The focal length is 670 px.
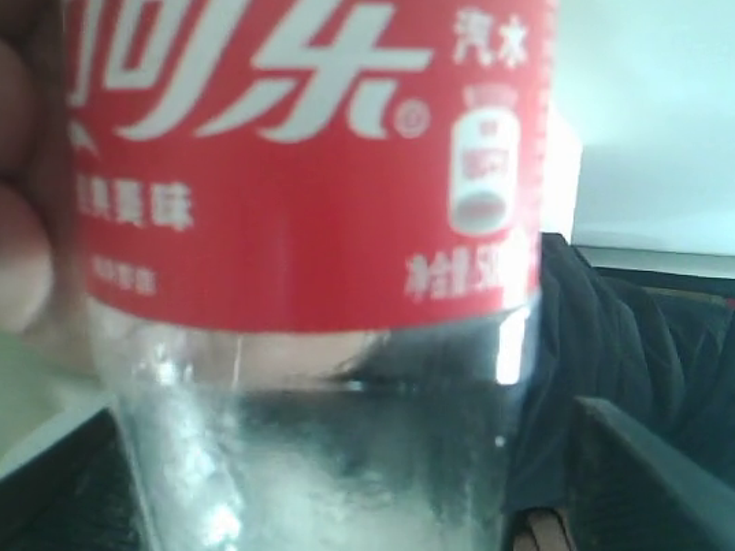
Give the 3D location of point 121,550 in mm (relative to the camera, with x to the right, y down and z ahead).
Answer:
(-36, 41, 101)

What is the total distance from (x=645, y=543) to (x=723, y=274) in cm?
121.3

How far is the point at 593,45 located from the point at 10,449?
0.39 m

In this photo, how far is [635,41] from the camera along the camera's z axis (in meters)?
0.41

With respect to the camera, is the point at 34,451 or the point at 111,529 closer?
the point at 111,529

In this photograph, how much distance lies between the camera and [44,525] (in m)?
0.08

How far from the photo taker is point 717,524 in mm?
79

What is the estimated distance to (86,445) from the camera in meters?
0.09

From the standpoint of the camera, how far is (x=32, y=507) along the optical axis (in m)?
0.08

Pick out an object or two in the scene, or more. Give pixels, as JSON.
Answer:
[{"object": "red label", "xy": [314, 172]}]

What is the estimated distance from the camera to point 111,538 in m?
0.10

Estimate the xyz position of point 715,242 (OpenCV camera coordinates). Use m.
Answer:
(0.509, -0.048, 0.994)

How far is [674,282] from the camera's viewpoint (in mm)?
1264

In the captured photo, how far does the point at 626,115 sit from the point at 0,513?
541 mm

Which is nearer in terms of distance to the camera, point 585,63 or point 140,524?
point 140,524

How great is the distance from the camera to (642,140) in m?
0.59

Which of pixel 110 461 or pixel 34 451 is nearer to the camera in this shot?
pixel 110 461

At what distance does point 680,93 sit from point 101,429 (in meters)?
0.48
